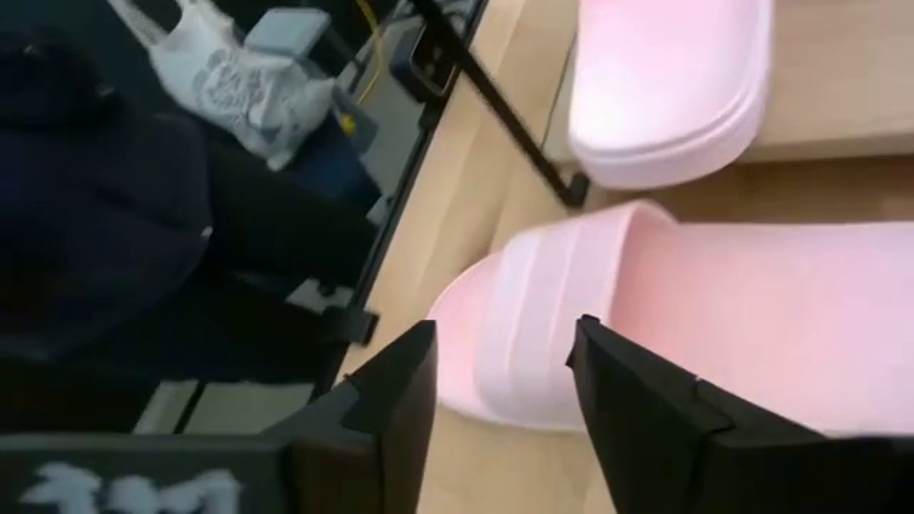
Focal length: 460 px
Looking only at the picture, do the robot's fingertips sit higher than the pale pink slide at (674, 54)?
no
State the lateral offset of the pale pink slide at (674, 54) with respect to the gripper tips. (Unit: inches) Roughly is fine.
right 3
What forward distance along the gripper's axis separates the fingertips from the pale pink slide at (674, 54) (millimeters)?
114
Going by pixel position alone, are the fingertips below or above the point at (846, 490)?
above
